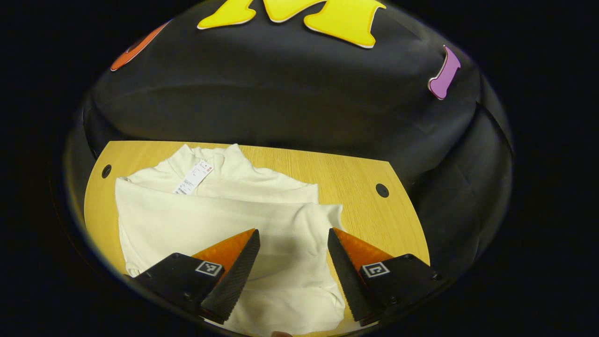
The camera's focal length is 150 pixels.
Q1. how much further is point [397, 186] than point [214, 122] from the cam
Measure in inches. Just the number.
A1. 5.5

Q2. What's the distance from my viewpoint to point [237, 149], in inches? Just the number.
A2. 13.2

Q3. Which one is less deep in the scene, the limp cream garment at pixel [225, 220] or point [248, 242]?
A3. point [248, 242]

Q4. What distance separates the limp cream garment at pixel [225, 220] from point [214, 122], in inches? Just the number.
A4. 9.3

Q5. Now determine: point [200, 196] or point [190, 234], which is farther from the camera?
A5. point [200, 196]

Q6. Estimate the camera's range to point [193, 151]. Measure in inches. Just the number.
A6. 11.8

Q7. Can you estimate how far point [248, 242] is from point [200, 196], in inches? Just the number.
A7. 7.6

